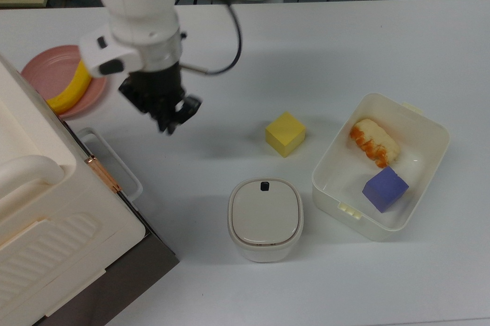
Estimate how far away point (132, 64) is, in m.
0.536
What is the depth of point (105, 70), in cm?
52.9
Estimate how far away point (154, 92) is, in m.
0.596
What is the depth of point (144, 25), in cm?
49.5
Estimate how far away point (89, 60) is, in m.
0.521
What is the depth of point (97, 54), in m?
0.524
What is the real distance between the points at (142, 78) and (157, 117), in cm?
13.1
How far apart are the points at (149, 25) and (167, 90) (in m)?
0.121
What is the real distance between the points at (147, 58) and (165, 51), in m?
0.025
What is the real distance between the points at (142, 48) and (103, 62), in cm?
5.2
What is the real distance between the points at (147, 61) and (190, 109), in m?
0.120
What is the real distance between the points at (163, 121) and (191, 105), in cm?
9.7
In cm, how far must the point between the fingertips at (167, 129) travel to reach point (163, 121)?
1.9
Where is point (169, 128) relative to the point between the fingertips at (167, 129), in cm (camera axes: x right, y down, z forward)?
1.0, 0.1, -2.2
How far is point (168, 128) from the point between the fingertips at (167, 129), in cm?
2.7
